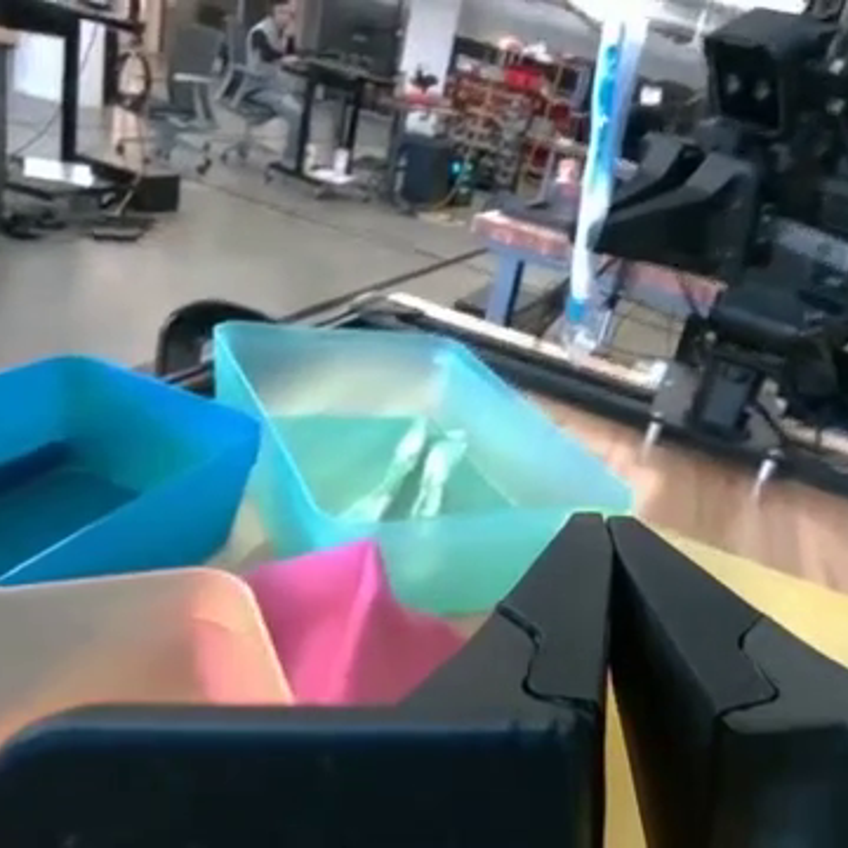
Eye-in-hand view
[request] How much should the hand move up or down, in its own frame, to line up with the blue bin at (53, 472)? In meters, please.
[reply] It's 0.111 meters down in the gripper's frame.
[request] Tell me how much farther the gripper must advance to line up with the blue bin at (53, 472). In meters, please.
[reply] 0.293 meters in the pointing direction.
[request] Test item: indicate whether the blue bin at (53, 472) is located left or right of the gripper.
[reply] Left, no doubt.
